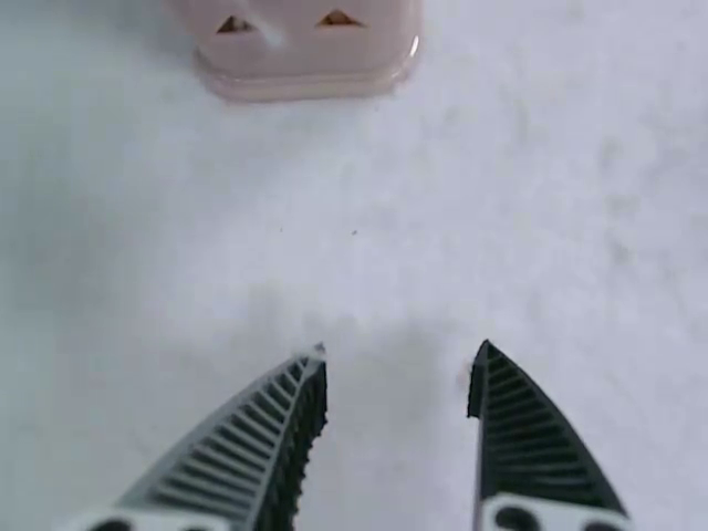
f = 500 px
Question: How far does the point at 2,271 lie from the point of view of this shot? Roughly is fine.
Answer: around 20 centimeters

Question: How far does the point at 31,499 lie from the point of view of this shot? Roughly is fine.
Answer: around 18 centimeters

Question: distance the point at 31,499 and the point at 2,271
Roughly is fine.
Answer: around 9 centimeters

